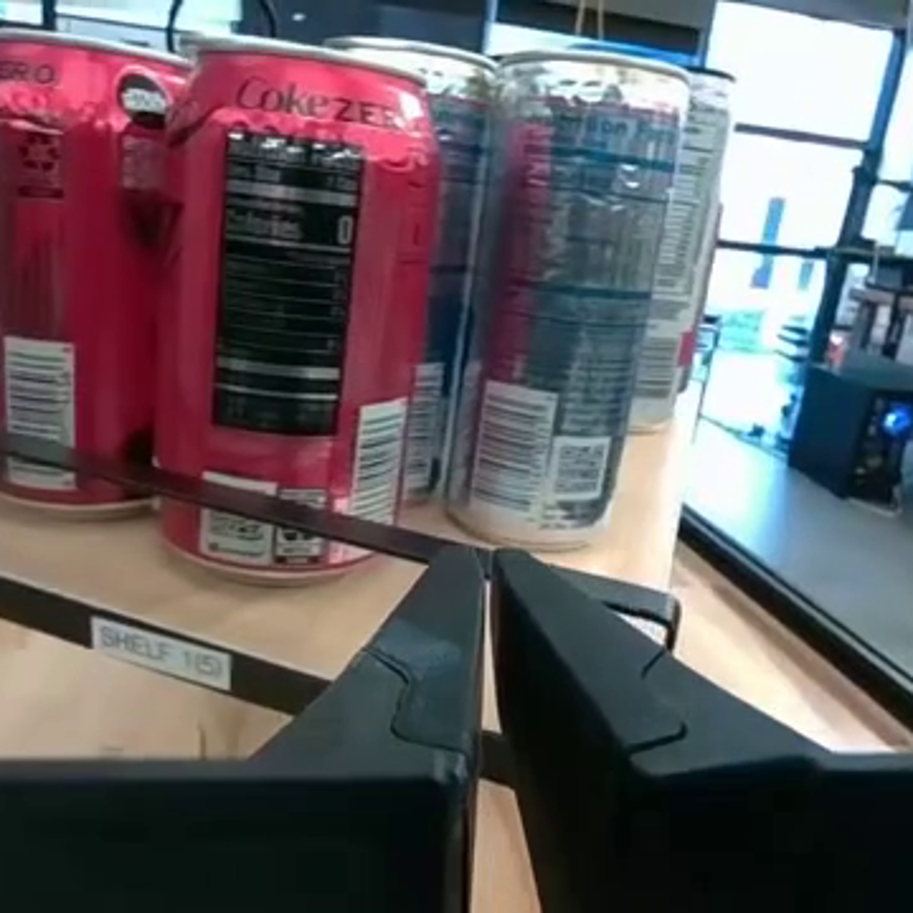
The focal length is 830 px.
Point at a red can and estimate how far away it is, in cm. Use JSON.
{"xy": [303, 130], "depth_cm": 16.8}
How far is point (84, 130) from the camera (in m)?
0.189
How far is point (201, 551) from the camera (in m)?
0.201
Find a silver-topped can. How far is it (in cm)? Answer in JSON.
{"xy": [589, 110], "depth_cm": 21.2}
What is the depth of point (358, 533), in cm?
17.2
